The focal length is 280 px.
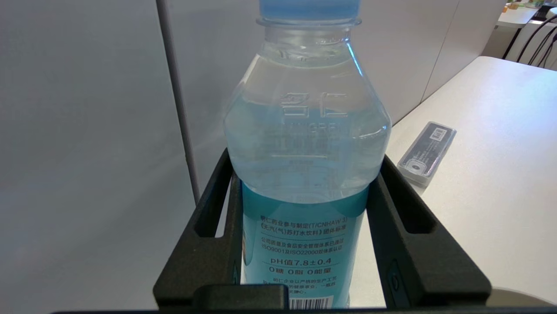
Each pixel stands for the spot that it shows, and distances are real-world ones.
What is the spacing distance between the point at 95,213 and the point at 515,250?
0.323m

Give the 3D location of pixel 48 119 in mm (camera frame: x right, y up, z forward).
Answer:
(-74, 13, 88)

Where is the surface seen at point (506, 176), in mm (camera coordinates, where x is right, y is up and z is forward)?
(271, -19, 336)

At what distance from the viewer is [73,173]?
0.335 feet

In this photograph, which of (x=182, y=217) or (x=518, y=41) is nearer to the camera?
(x=182, y=217)

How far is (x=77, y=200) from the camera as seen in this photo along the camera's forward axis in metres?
0.109

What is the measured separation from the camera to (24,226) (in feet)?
0.326

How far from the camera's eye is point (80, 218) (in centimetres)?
11.4

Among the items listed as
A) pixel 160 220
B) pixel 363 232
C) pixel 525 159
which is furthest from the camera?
pixel 525 159

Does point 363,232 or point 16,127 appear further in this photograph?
point 363,232

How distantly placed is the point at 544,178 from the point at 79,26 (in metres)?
0.456

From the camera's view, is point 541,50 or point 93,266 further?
point 541,50

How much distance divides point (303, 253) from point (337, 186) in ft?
0.088

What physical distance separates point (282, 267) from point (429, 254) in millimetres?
50

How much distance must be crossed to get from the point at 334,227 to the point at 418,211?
2.7 cm

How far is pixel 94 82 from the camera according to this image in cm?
9.2

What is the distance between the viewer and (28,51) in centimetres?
7.7

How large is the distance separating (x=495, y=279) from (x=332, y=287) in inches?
7.97

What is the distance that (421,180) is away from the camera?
31.7 centimetres

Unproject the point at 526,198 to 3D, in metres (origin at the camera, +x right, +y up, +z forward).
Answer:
(0.268, -0.041, 0.306)

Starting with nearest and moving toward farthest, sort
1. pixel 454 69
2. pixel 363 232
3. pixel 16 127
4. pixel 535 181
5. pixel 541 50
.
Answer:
pixel 16 127 → pixel 363 232 → pixel 535 181 → pixel 454 69 → pixel 541 50

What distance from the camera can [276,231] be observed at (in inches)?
3.72

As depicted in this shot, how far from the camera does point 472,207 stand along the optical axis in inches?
11.48
